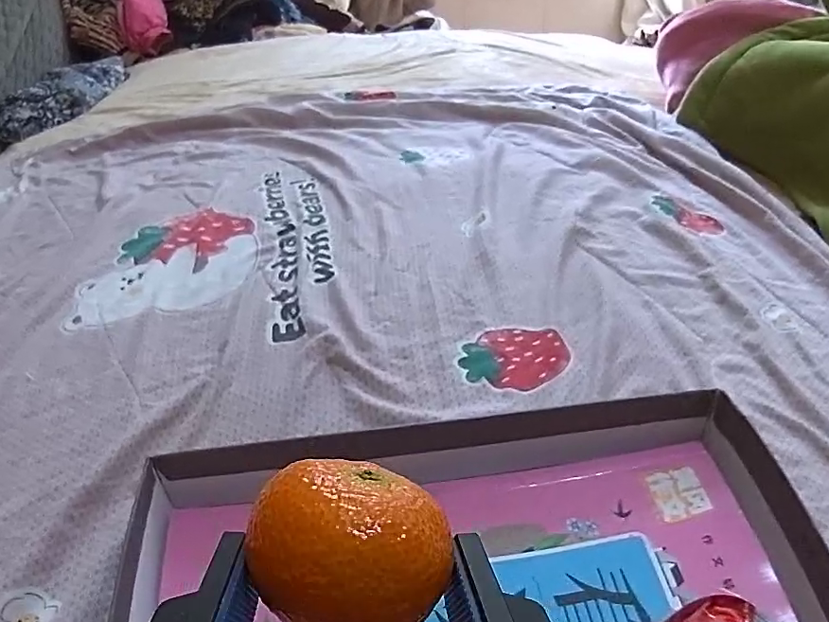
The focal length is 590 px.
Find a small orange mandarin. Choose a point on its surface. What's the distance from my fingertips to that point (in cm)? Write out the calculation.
Where the fingertips would meet: at (355, 550), depth ~ 13.1 cm
Small orange mandarin: at (346, 544), depth ~ 9.9 cm
Forward = object depth - fingertip depth = 9.9 - 13.1 = -3.2 cm
Right of the fingertips ~ -0.1 cm
Down from the fingertips ~ -0.9 cm
Total distance = sqrt(forward**2 + right**2 + down**2) = sqrt((-3.2)**2 + (-0.1)**2 + (-0.9)**2) = 3.3 cm
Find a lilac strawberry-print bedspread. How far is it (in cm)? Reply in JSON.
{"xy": [330, 262], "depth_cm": 42.8}
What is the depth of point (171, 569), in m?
0.253
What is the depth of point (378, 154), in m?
0.570
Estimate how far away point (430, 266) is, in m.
0.420
